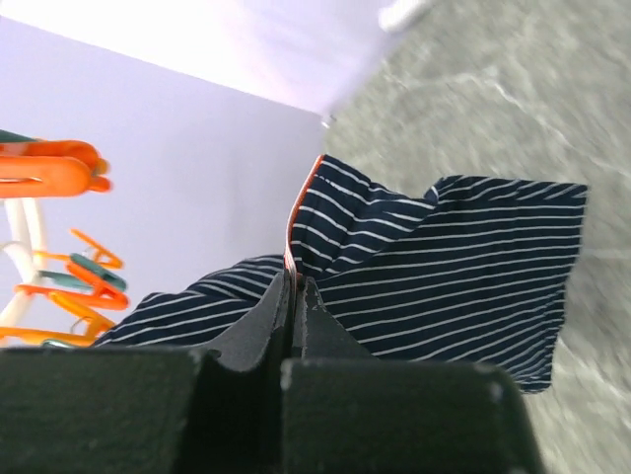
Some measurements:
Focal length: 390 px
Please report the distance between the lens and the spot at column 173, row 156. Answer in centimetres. Roughly 64.5 centimetres
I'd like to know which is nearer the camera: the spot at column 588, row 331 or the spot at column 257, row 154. The spot at column 588, row 331
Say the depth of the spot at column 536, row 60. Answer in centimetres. Roughly 40.2 centimetres
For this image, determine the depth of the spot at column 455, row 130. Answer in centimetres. Roughly 49.0 centimetres
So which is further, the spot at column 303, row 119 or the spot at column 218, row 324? The spot at column 303, row 119
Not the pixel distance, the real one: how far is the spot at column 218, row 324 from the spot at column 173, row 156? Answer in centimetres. Roughly 54.9 centimetres
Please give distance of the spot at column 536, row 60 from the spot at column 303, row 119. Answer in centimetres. Roughly 49.1 centimetres
